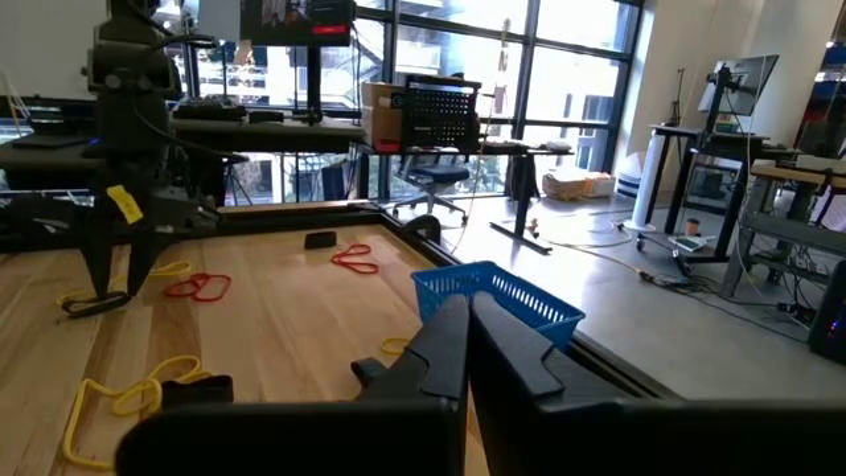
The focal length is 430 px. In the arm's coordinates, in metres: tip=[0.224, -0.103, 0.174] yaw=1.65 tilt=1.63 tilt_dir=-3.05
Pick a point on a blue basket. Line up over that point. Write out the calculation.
Blue basket: pixel (500, 283)
Going straight down, the gripper lands: below the image
Gap right in the image ≈ 0.081 m
Gap up in the image ≈ 0.362 m
Image right, in the arm's axes = (cos(yaw), sin(yaw)) = (cos(1.65), sin(1.65)) = (-0.079, 0.997)
Image up, in the arm's axes = (-sin(yaw), cos(yaw)) = (-0.997, -0.079)
Move = gap right × image right + gap up × image up = 0.081 × (-0.079, 0.997) + 0.362 × (-0.997, -0.079) = (-0.367, 0.052) m
New position = tip + move = (0.224, -0.103) + (-0.367, 0.052) = (-0.143, -0.051) m
Distance to move = √((-0.367)² + 0.052²) = 0.371 m
Lined up before moving (within 0.02 m)? 0.371 ≥ 0.02, so no
